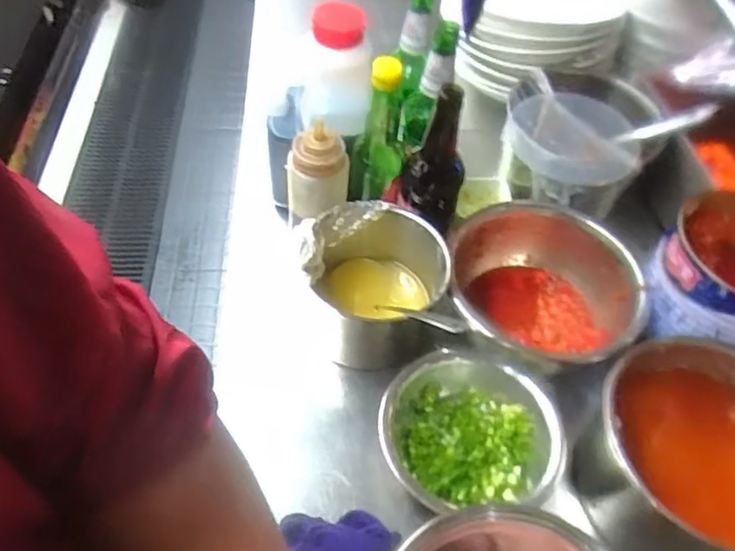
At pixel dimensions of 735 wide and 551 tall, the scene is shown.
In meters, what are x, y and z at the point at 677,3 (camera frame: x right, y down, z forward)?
(0.409, -0.358, 0.861)

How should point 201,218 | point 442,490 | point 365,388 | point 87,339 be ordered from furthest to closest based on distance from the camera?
1. point 201,218
2. point 365,388
3. point 442,490
4. point 87,339

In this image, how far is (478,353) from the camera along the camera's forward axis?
672 millimetres

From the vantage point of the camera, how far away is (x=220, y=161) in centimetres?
207.7

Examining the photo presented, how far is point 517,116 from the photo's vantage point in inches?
31.01

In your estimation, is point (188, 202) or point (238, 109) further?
point (238, 109)

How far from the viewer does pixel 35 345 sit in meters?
0.242

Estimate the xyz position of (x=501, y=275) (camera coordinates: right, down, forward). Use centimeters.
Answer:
(16.3, 0.1, 79.4)

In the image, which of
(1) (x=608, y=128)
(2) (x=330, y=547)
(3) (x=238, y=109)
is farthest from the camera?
(3) (x=238, y=109)

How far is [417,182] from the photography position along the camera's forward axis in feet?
2.281

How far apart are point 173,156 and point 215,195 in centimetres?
27.6

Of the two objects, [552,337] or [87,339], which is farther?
[552,337]

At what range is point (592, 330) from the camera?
29.01 inches

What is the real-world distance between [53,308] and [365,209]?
18.64 inches

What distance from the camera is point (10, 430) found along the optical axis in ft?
0.824

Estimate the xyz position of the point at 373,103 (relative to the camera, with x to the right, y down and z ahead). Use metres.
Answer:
(0.006, -0.176, 0.671)

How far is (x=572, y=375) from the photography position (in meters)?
0.720

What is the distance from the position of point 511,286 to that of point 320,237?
25.2cm

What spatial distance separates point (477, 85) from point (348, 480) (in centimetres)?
58.2

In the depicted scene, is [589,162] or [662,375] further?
[589,162]

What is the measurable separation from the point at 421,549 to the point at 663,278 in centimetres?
36.2

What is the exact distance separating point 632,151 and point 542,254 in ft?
0.560

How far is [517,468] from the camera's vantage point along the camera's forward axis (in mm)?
636
